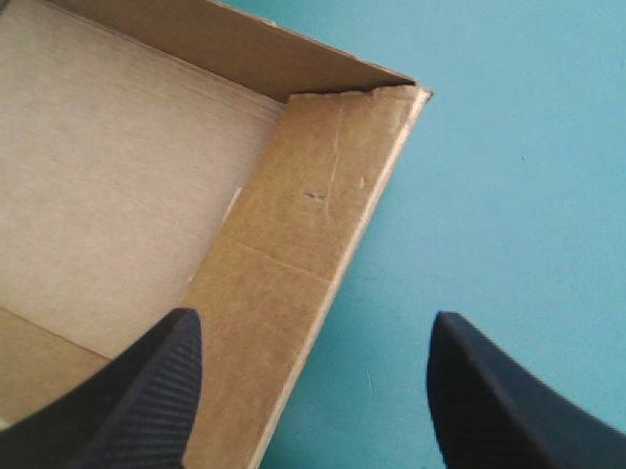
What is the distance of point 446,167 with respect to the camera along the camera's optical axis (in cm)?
31.9

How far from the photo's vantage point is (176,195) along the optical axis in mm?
316

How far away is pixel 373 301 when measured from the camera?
0.308 metres

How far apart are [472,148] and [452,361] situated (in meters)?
0.237

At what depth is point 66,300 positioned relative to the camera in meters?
0.307

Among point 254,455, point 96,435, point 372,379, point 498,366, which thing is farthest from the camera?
point 372,379

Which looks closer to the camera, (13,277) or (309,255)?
(309,255)

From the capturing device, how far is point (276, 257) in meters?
0.237

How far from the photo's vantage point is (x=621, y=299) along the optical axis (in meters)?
0.303

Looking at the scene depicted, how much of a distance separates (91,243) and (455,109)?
230mm

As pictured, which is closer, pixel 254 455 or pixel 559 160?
pixel 254 455

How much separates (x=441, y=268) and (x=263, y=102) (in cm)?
14.5

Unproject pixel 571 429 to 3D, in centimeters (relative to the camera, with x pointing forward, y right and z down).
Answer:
(7.7, 3.6, 2.7)

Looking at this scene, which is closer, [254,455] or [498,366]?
[498,366]

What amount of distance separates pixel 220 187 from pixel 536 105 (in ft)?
0.642

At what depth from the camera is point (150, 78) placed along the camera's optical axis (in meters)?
0.329

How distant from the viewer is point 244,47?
26.6 cm

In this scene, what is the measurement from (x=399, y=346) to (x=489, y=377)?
0.710 feet

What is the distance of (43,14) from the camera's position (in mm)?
337

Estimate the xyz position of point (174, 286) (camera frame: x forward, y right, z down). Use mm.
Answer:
(307, -79, 30)

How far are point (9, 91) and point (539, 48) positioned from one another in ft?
1.077

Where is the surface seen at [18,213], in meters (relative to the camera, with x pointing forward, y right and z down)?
(0.316, -0.173, -0.012)

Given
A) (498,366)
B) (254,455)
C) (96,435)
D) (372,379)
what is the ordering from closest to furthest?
(96,435)
(498,366)
(254,455)
(372,379)
